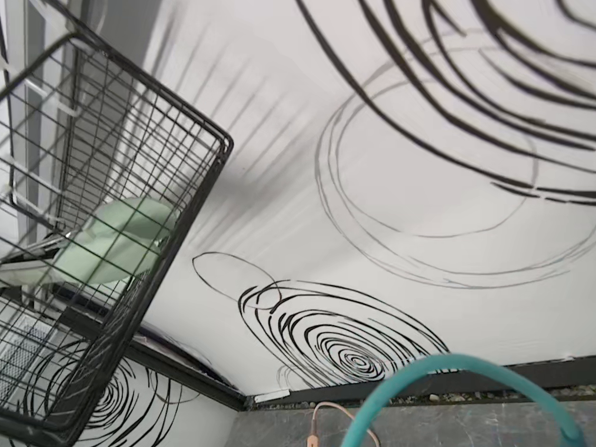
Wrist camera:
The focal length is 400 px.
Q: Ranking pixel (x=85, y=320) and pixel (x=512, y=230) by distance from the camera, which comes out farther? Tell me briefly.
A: It's pixel (x=85, y=320).
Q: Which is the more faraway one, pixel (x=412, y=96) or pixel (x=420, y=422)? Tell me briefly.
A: Farther: pixel (x=420, y=422)
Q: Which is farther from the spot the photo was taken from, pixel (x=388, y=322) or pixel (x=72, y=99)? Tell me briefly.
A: My answer is pixel (x=388, y=322).
